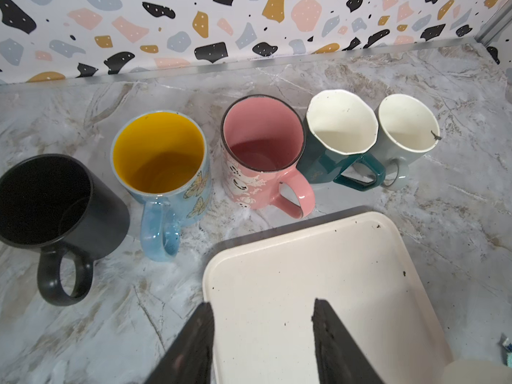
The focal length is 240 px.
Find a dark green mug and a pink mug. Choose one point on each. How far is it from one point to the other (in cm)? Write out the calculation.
Dark green mug: pixel (341, 124), depth ≈ 31.4 cm
Pink mug: pixel (263, 136), depth ≈ 30.9 cm
Gap across the image ≈ 10.1 cm
Depth gap = 31.4 - 30.9 = 0.5 cm
Distance = √(gap across the image² + depth gap²) = √(10.1² + 0.5²) = 10.1 cm
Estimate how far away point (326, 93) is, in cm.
28.9
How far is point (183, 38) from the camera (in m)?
0.397
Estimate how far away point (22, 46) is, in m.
0.337
